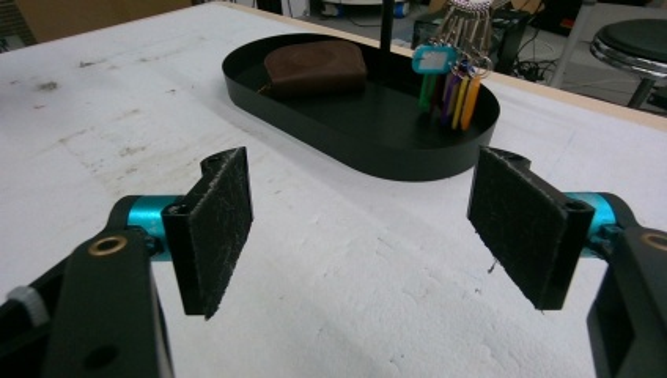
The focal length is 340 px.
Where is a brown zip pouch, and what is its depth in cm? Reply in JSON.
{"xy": [313, 68], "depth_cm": 35.3}
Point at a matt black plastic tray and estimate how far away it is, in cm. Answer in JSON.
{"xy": [368, 128], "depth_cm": 31.6}
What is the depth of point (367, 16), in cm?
270.4
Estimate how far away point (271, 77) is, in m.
0.35
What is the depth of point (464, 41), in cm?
26.3
